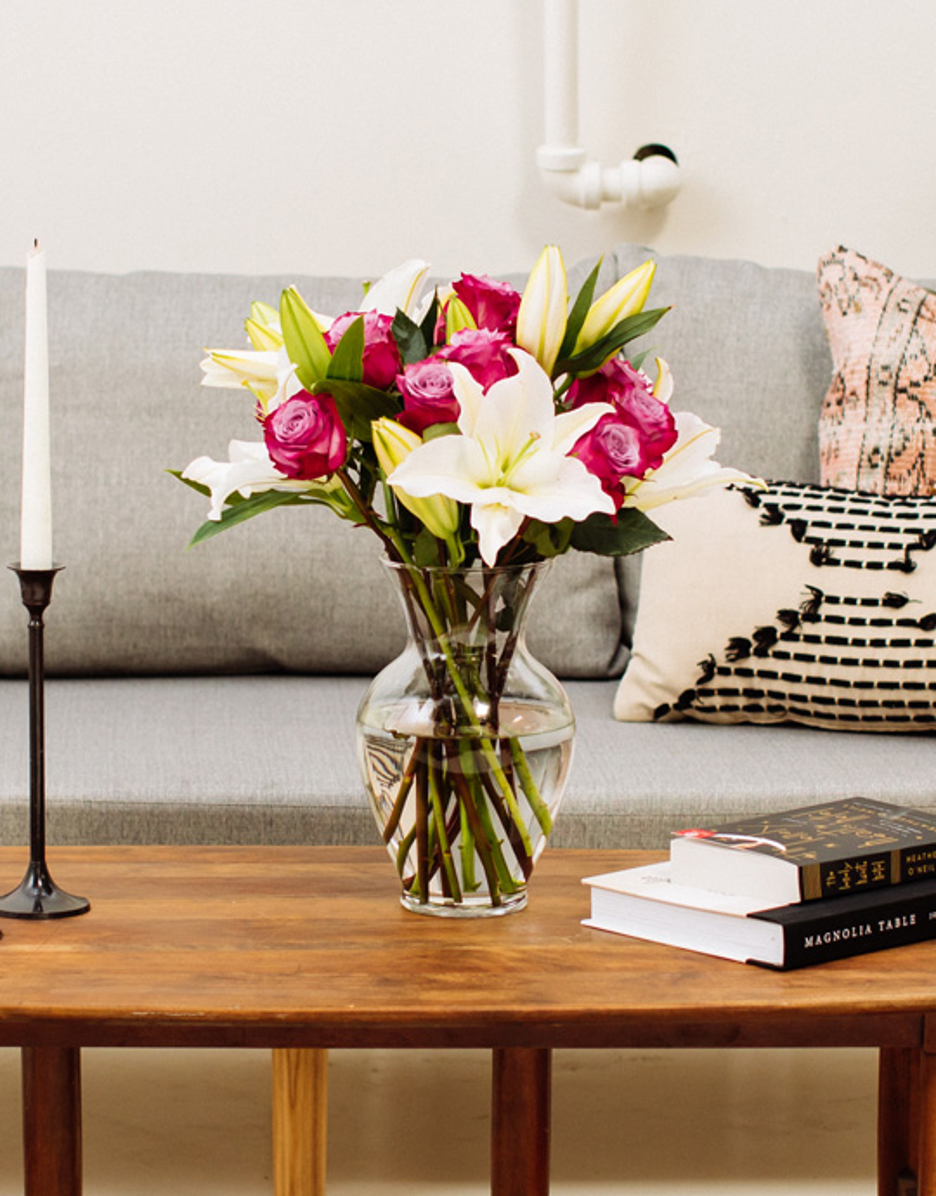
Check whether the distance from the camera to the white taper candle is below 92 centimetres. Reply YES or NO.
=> NO
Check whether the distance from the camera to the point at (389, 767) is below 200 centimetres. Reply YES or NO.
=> YES
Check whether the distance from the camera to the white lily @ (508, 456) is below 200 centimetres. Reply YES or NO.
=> YES
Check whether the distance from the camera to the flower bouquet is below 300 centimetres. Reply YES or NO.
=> YES
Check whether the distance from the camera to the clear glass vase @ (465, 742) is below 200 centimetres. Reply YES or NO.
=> YES
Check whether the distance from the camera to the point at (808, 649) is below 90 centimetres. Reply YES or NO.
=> NO
